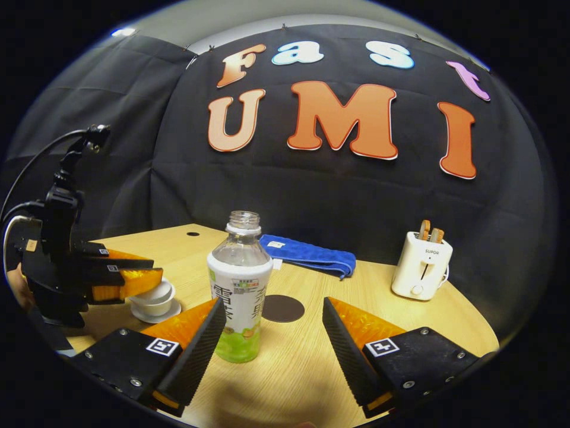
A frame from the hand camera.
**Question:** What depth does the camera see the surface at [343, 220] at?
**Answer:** It's 0.577 meters away.

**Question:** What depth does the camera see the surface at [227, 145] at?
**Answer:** It's 0.687 meters away.

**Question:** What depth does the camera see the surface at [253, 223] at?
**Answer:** It's 0.153 meters away.

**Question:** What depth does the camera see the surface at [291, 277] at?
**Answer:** It's 0.448 meters away.

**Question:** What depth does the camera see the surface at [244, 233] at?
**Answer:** It's 0.149 meters away.

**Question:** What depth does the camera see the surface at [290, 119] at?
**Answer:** It's 0.581 meters away.

